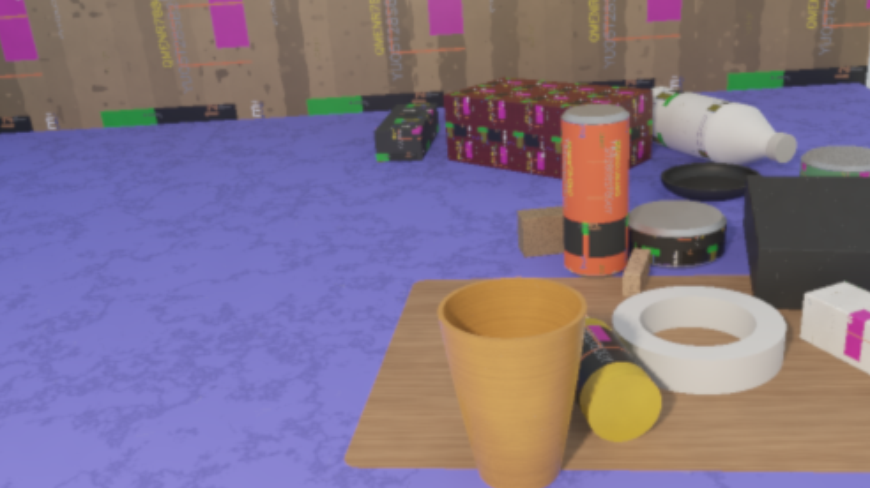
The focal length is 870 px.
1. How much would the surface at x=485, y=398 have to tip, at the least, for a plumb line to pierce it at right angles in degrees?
81
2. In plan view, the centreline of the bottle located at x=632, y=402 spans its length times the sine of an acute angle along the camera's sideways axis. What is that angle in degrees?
8
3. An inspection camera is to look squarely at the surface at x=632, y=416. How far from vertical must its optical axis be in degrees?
90
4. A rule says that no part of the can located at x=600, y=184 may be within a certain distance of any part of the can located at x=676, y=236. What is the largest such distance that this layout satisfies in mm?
7
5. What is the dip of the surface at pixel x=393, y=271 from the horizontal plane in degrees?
0
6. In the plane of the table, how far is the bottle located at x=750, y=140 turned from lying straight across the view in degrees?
65
